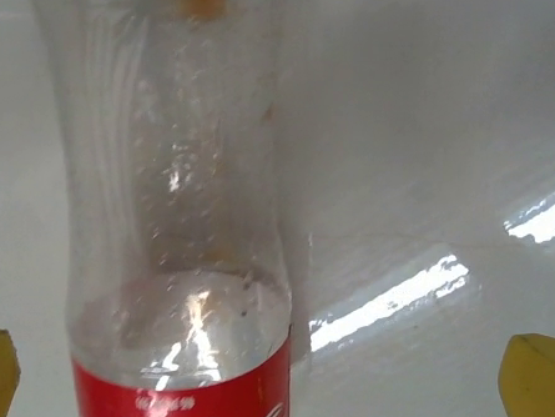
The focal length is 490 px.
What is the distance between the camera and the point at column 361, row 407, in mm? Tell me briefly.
Looks like 178 mm.

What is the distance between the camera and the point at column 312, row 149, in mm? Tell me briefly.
Looks like 152 mm.

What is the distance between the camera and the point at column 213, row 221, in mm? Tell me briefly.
Looks like 161 mm.

